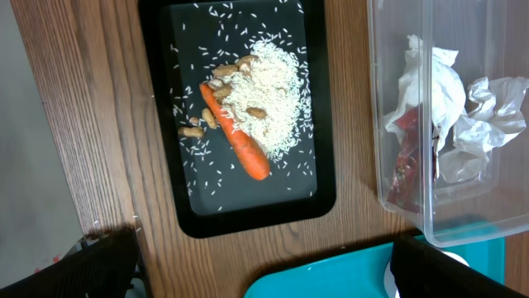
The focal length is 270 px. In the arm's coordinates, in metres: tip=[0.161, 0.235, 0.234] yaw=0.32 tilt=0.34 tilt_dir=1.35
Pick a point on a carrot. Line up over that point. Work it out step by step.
Carrot: pixel (252, 158)
Where the gripper would land: (229, 145)
Offset right in the picture ≈ 0.026 m
Offset up in the picture ≈ -0.012 m
Picture right, in the arm's axes = (cos(yaw), sin(yaw)) = (cos(0.32), sin(0.32)) = (0.949, 0.315)
Picture up, in the arm's axes = (-sin(yaw), cos(yaw)) = (-0.315, 0.949)
Move = offset right · picture right + offset up · picture up = 0.026 · (0.949, 0.315) + (-0.012) · (-0.315, 0.949) = (0.028, -0.003) m
New position = tip + move = (0.161, 0.235) + (0.028, -0.003) = (0.189, 0.232) m
Length of the move = √(0.028² + (-0.003)²) = 0.028 m
Lined up to begin with (within 0.02 m)? 0.028 ≥ 0.02, so no
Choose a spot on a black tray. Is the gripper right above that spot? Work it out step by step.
Black tray: pixel (279, 199)
Where the gripper would land: (229, 145)
Offset right in the picture ≈ 0.066 m
Offset up in the picture ≈ -0.072 m
Picture right, in the arm's axes = (cos(yaw), sin(yaw)) = (cos(0.32), sin(0.32)) = (0.949, 0.315)
Picture up, in the arm's axes = (-sin(yaw), cos(yaw)) = (-0.315, 0.949)
Move = offset right · picture right + offset up · picture up = 0.066 · (0.949, 0.315) + (-0.072) · (-0.315, 0.949) = (0.085, -0.048) m
New position = tip + move = (0.161, 0.235) + (0.085, -0.048) = (0.246, 0.187) m
Length of the move = √(0.085² + (-0.048)²) = 0.098 m
Lined up (within 0.02 m)? 0.098 ≥ 0.02, so no
